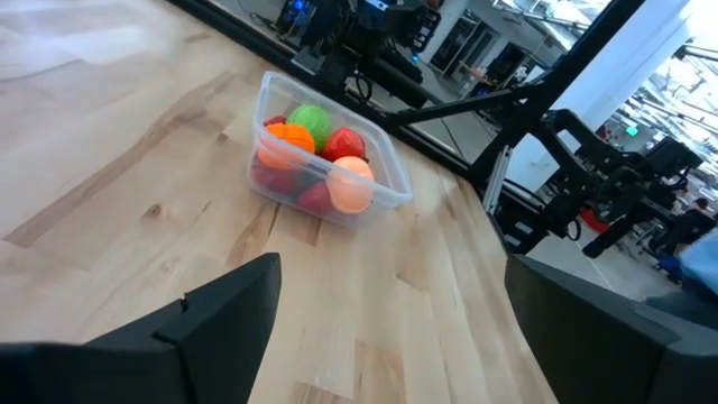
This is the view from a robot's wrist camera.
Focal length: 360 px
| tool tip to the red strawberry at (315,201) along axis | 21 cm |
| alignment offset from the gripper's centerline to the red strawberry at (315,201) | left by 5 cm, down by 5 cm |
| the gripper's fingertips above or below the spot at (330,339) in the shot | above |
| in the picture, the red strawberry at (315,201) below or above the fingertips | above |
